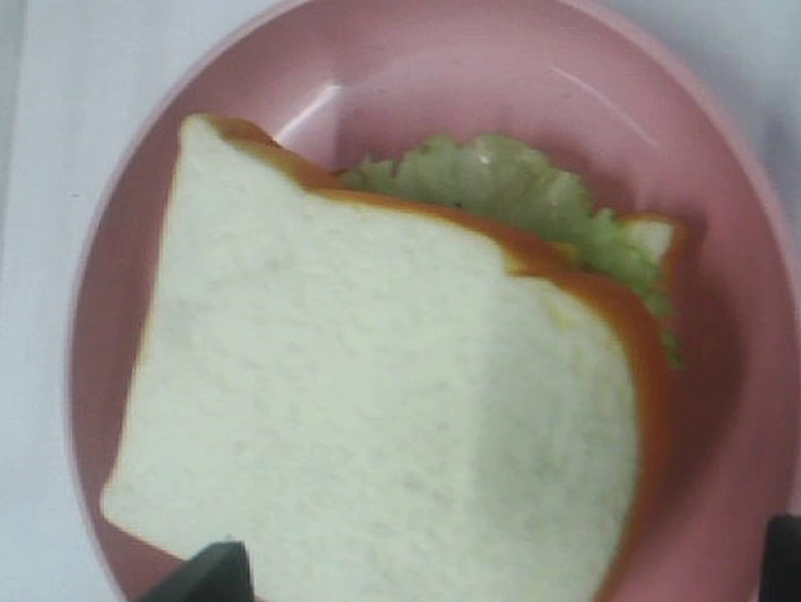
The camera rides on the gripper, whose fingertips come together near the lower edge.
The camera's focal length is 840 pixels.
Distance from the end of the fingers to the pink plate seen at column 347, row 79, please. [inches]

6.2 inches away.

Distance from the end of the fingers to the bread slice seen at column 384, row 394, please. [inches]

2.6 inches away.

